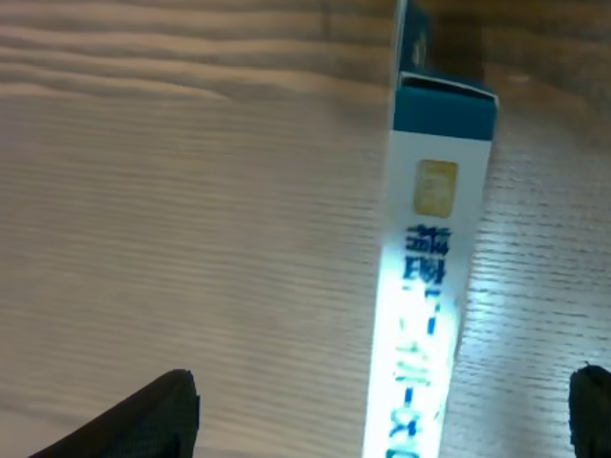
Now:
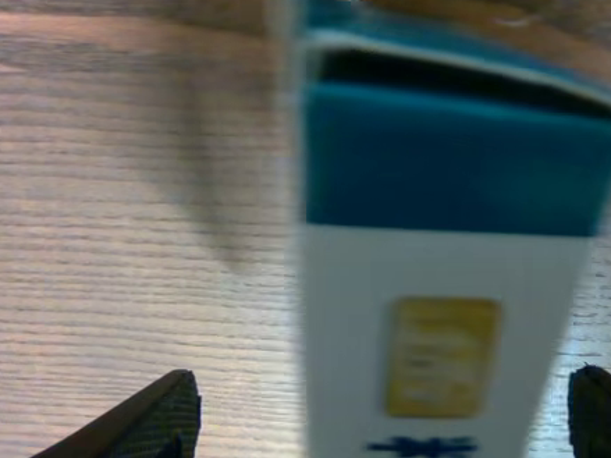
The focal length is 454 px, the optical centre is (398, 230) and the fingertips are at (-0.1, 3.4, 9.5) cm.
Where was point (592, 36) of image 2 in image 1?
[568, 89]
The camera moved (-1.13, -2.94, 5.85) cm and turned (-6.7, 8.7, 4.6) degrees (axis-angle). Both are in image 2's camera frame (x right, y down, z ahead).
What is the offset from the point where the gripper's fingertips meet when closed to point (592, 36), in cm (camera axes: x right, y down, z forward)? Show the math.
Match in image 1: (568, 89)
Lens distortion: small
With the camera's turn undone = (568, 89) rotated by (6.7, -8.7, -4.6) degrees = (485, 25)
Shift in x = 485 − 592 = -107 px
Pixels from centre = 485 − 398 = 87 px
Depth = (focal length × move right − pixels from centre × move ahead) ÷ shift = (454 × (-1.13) − 87 × 5.85) ÷ (-107) = (-513.02 − 508.95) ÷ (-107) = -1021.97 ÷ (-107) = 9.6 cm
Right of the camera = (x − centre x) × depth ÷ focal length = (592 − 398) × 9.6 ÷ 454 = 4.1 cm
Down from the camera = (y − centre y) × depth ÷ focal length = (36 − 230) × 9.6 ÷ 454 = -4.1 cm
From the fingertips = (right, down, depth) − fingertips = (4.1, -4.1, 9.6) − (-0.1, 3.4, 9.5) = (4.2, -7.5, 0.1) cm
Would the fingertips close on that exact spot? no
